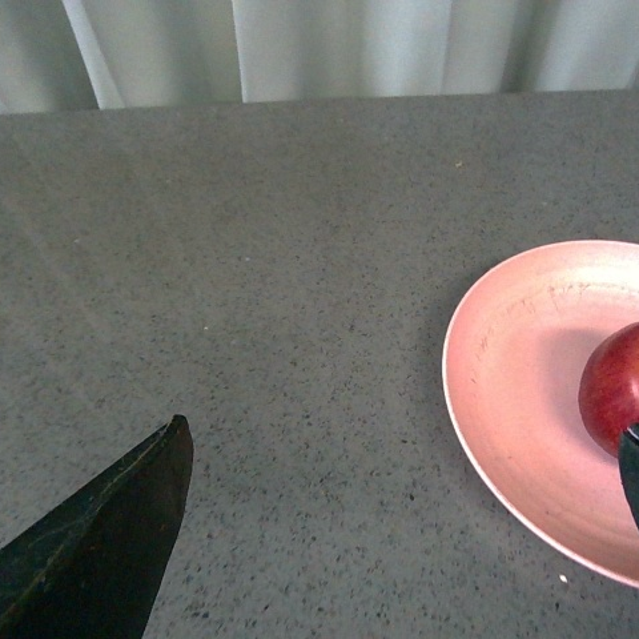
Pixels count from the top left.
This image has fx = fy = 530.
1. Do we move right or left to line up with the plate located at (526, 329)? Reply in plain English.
Pretty sure it's right.
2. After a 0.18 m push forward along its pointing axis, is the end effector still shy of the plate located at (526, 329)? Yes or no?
yes
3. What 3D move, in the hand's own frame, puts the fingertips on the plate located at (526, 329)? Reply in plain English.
Go 0.108 m to the right, 0.109 m down and 0.227 m forward.
